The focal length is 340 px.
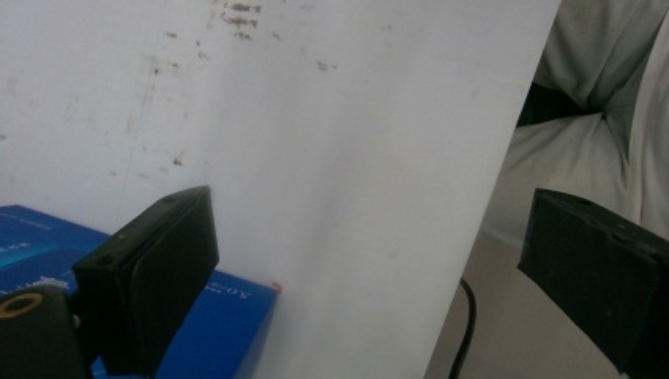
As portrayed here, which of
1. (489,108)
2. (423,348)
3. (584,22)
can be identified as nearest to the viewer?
(489,108)

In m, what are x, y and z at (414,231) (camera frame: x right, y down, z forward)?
(0.066, 0.034, 0.284)

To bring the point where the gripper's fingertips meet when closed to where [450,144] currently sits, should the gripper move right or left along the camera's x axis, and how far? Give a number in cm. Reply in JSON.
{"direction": "right", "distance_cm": 8.3}

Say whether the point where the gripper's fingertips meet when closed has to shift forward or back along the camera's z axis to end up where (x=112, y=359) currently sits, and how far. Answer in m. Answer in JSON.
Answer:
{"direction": "back", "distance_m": 0.049}

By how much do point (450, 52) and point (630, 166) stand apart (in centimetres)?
27.4

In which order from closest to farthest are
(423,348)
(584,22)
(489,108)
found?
(489,108), (423,348), (584,22)

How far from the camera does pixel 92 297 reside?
6.0cm

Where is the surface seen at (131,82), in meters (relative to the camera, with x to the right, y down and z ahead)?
(-0.168, -0.089, 0.282)

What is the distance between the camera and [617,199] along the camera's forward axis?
381mm

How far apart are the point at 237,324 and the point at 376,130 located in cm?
17.7

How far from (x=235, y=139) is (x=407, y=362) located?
0.787ft

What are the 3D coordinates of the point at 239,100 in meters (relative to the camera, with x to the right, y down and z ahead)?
(-0.078, -0.073, 0.279)

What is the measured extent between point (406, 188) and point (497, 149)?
0.08m

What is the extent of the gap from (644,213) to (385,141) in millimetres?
321

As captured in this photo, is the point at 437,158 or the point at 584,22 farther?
the point at 584,22

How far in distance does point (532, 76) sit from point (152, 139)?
0.31 meters

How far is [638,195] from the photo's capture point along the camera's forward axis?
373 mm

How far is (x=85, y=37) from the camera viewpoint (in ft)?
0.92

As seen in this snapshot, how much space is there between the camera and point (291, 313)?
295mm

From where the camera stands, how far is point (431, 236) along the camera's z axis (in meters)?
0.28

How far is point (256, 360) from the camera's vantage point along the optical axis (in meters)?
0.27

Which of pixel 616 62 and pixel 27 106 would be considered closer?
pixel 27 106

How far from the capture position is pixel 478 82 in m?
0.27

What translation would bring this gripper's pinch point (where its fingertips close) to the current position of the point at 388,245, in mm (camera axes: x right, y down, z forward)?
(35, 39, 173)

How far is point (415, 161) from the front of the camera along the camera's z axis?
278 mm

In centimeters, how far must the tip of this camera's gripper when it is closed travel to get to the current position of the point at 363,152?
17.1

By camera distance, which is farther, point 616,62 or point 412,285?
point 616,62
